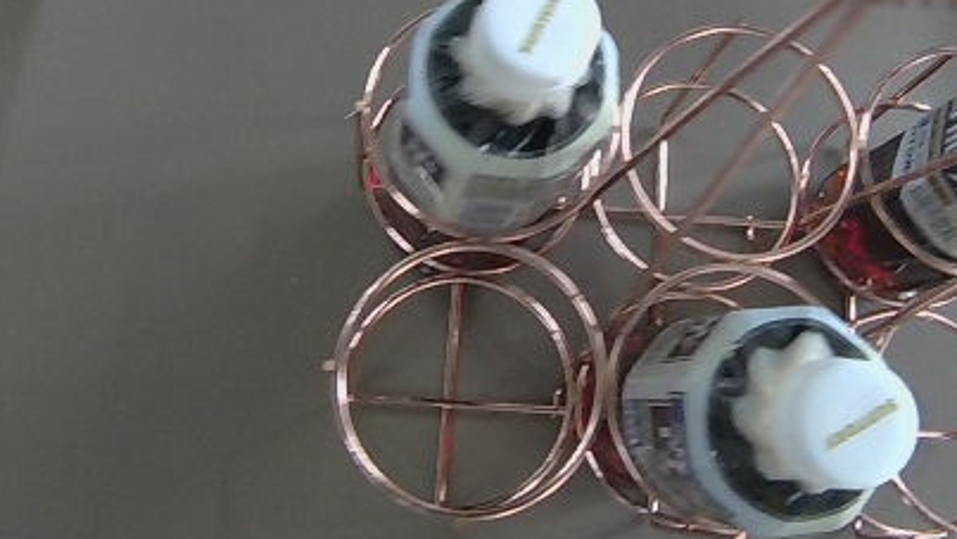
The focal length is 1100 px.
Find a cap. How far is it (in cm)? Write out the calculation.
Position in the image: (525, 51)
Endpoints: (476, 15), (584, 69)
Size in the image = √((584 - 476)² + (69 - 15)²) = 121 px
True size ≈ 3.1 cm
Distance from the camera = focal length × true size / size in the image = 1100 × 3.1 / 121 = 28.2 cm
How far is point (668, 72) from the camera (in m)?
0.519
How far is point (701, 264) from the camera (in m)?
0.492
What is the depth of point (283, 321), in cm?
45.9
